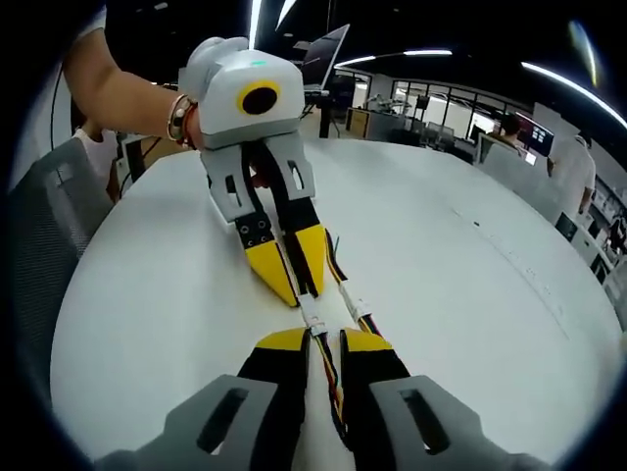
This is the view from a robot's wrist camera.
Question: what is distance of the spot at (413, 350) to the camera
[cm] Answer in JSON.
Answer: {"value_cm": 11.6}

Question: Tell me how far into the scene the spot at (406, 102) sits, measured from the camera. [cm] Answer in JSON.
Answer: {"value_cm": 412.6}

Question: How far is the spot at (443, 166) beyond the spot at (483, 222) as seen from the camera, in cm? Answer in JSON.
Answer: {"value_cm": 26.8}

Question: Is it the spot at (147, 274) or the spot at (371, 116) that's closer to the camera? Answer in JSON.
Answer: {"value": "spot at (147, 274)"}

